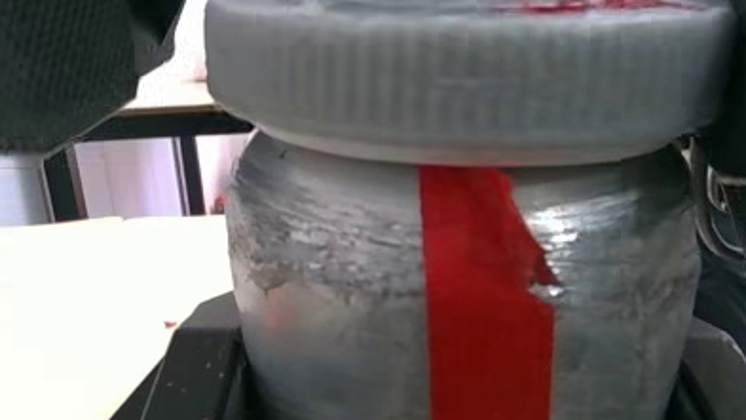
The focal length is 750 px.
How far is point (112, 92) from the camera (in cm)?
9.2
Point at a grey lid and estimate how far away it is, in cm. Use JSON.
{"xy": [481, 69], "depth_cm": 5.4}
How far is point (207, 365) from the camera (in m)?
0.074
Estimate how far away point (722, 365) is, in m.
0.073
